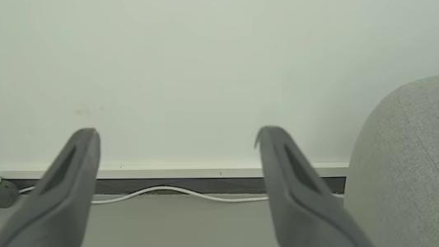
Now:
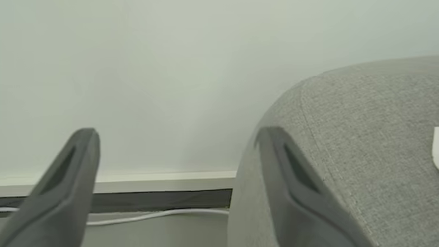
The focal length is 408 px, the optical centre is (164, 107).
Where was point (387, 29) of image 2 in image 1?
out of view
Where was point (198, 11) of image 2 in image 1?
[318, 41]
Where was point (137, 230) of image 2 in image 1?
[265, 208]
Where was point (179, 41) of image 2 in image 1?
[303, 62]
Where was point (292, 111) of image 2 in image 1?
[394, 105]
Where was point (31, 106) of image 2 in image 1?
[190, 111]
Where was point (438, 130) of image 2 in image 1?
out of view
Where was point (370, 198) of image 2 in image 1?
out of view
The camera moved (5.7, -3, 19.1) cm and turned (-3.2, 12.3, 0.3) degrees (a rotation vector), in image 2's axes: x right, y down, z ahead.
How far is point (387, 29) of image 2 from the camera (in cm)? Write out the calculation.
In image 1: out of view, so can't triangulate
Estimated depth ≈ 44.0 cm
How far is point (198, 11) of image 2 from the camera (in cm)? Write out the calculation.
In image 1: (318, 41)
Lens distortion: small
Corrected for the turn = (318, 41) rotated by (3.2, -12.3, -0.3) degrees = (225, 21)
Parallax in x = 225 − 198 = 27 px
Pixels from centre = 225 − 164 = 61 px
Depth = (focal length × move right − pixels from centre × move ahead) / parallax = (408 × 5.7 − 61 × 19.1) / 27 = (2325.6 − 1165.1) / 27 = 1160.5 / 27 = 43.0 cm
